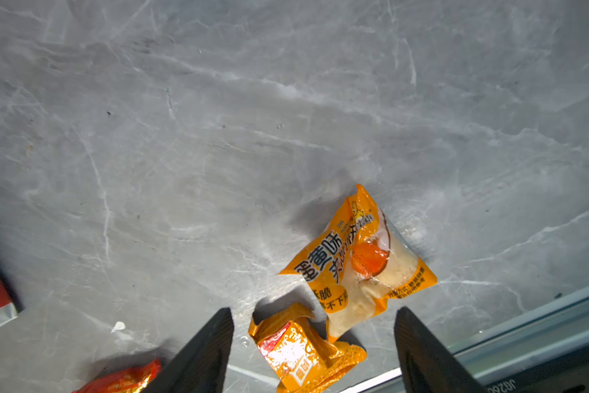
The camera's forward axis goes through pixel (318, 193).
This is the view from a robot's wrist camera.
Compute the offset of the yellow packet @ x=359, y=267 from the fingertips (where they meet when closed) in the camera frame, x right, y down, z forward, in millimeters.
(32, -2, 58)

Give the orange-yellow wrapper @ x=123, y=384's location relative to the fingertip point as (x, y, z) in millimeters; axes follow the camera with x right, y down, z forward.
(-138, 83, 71)

